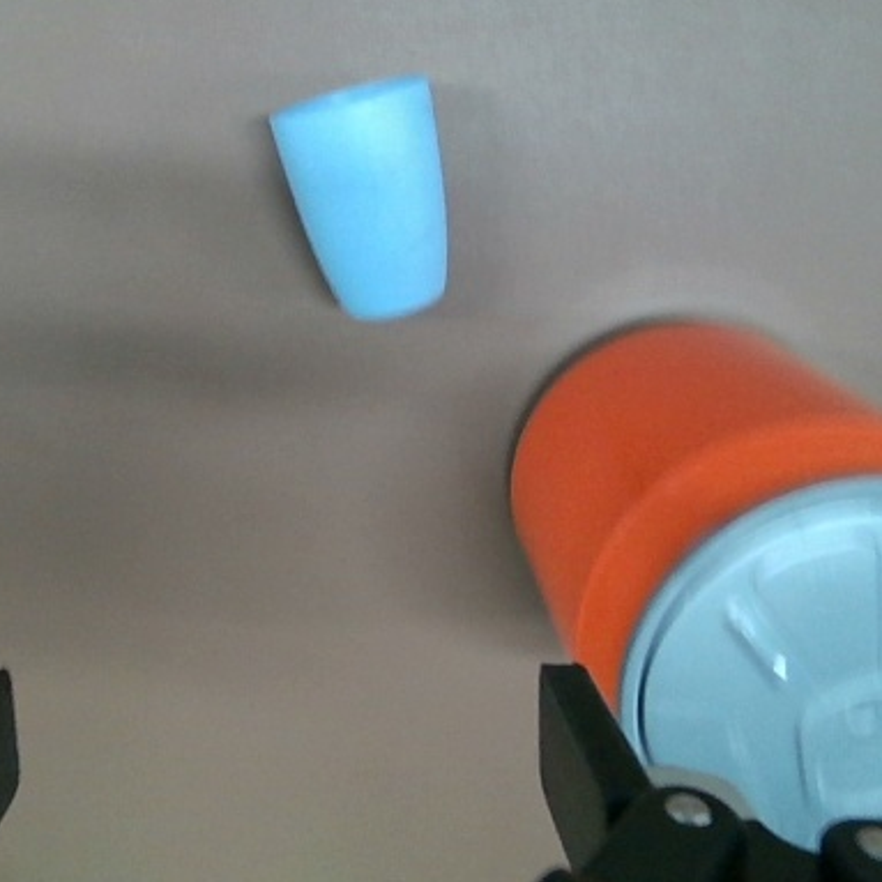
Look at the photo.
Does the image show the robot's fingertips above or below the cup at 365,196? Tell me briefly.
The robot's fingertips appear below the cup at 365,196 in the image.
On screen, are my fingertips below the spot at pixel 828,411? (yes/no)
Yes.
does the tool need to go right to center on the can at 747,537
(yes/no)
Yes
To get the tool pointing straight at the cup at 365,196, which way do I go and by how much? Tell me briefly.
I'd say 1.0 in to the right and 4.0 in up.
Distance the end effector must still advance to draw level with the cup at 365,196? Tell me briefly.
9.8 in along the approach axis.
